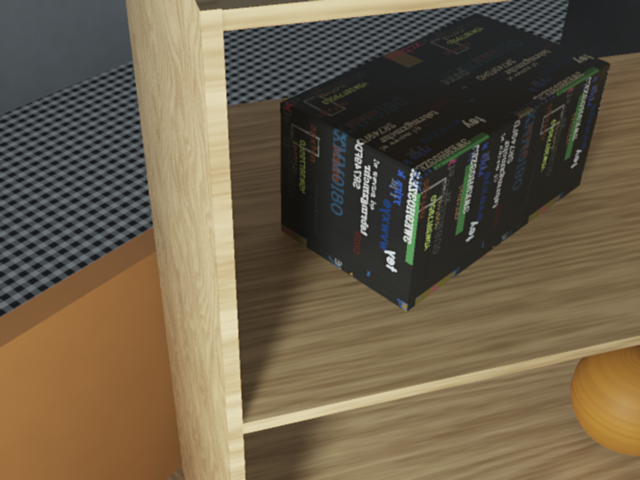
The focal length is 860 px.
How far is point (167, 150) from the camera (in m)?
0.339
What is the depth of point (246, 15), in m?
0.206
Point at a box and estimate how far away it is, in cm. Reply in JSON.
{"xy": [436, 152], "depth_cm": 31.4}
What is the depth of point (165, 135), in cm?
33.6
